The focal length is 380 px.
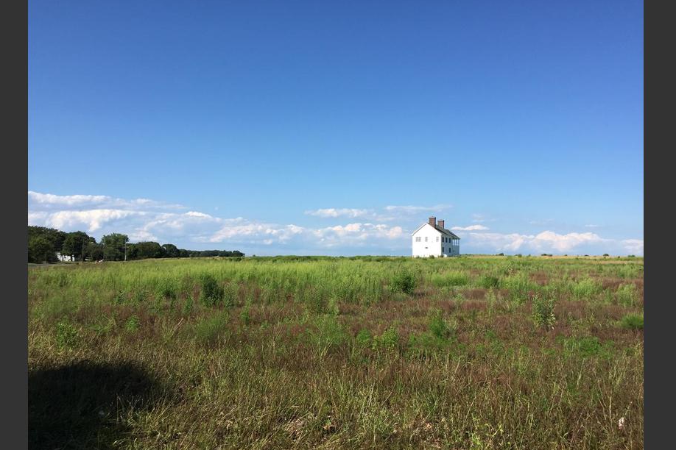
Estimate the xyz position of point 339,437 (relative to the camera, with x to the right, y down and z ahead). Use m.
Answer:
(0.01, 2.32, 4.10)

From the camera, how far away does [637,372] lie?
6176mm

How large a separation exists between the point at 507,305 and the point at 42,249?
9497 centimetres

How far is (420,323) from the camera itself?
10102 millimetres

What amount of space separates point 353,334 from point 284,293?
6.69m

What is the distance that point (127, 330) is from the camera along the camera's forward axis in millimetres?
9122

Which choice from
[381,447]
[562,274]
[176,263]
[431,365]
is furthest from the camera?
[176,263]

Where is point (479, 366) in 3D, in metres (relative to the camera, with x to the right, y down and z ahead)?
(2.36, 2.36, 6.29)

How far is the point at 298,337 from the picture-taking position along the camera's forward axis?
27.2ft

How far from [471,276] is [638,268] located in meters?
21.9

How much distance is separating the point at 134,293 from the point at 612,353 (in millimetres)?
15534

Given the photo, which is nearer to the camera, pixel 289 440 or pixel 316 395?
pixel 289 440

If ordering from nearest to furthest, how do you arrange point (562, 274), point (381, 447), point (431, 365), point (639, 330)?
point (381, 447)
point (431, 365)
point (639, 330)
point (562, 274)

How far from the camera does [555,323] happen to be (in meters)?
10.1

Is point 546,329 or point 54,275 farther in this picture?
point 54,275

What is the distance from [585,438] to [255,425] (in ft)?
12.1

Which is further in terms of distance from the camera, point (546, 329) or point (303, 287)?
point (303, 287)

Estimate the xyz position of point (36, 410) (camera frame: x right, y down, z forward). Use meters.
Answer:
(-3.73, 2.30, 4.65)

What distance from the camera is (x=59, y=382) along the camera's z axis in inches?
211

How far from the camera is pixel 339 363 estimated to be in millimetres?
6464

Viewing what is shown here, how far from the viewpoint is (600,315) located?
11369mm

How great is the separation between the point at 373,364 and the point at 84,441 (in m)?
3.95

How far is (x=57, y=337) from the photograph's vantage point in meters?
7.36
